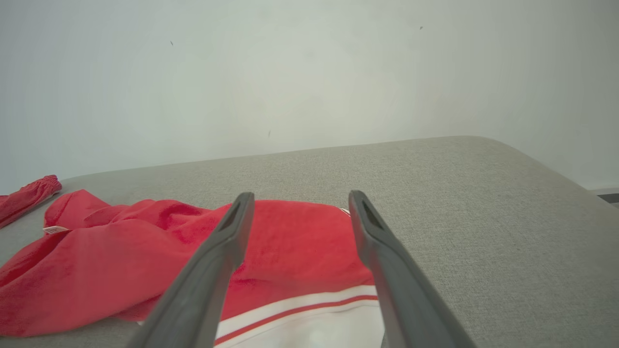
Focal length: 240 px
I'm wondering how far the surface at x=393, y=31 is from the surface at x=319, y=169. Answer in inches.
15.0 in

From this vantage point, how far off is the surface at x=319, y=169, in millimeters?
382 mm

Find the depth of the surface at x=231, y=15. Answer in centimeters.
51.4 cm

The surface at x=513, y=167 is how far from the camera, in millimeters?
338 mm

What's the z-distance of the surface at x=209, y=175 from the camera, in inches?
16.5 in

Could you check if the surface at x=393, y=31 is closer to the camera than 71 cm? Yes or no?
yes

